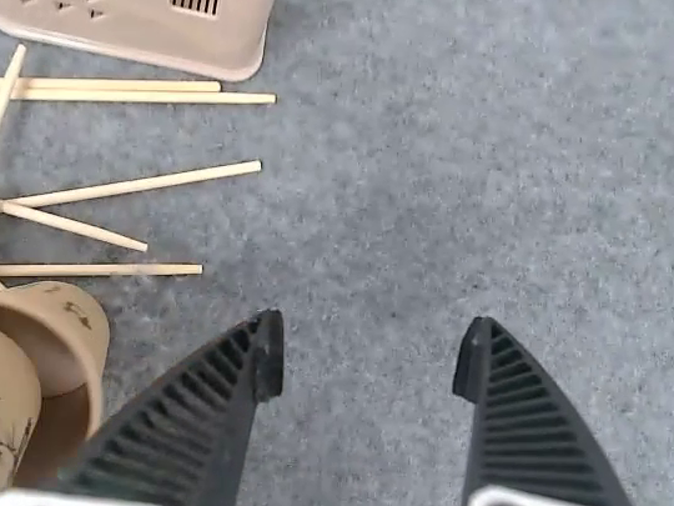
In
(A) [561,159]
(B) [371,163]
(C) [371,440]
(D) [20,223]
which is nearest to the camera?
(D) [20,223]

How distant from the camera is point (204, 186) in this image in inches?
11.97

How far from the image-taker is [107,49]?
30.0 cm

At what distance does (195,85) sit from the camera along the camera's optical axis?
307 millimetres

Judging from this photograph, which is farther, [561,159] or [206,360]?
[561,159]

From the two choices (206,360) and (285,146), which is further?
(285,146)

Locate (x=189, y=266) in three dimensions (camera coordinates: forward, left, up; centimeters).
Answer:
(29.1, 7.7, -0.7)

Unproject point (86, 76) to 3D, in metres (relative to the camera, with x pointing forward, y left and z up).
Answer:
(0.296, 0.133, 0.094)

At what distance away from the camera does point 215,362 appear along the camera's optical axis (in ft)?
0.345

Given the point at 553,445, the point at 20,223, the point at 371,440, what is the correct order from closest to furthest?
the point at 553,445 → the point at 20,223 → the point at 371,440

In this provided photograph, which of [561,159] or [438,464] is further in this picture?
[561,159]

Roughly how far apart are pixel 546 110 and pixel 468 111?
0.058 m

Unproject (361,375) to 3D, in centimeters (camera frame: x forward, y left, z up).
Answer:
(31.1, -1.3, -6.7)

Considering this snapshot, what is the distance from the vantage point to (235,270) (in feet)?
0.988

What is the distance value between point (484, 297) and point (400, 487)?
0.387 ft

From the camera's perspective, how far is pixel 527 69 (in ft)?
1.247

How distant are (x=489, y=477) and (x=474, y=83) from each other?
1.054 feet

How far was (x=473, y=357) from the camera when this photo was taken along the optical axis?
0.124 meters

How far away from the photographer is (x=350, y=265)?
1.050 feet

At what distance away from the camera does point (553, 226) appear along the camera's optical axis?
0.363 metres

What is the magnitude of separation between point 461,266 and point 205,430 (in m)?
0.270

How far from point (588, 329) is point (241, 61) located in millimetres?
264

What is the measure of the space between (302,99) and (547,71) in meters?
0.176
